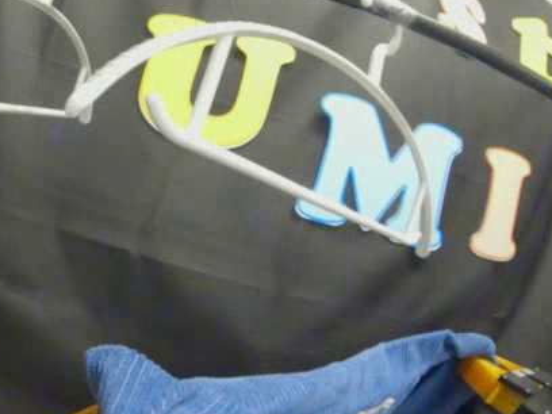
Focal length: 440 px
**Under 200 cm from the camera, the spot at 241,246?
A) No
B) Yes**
B

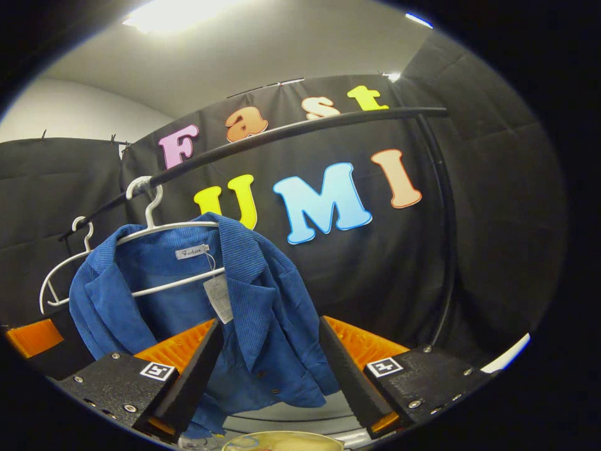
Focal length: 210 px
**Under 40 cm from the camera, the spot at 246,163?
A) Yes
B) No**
B

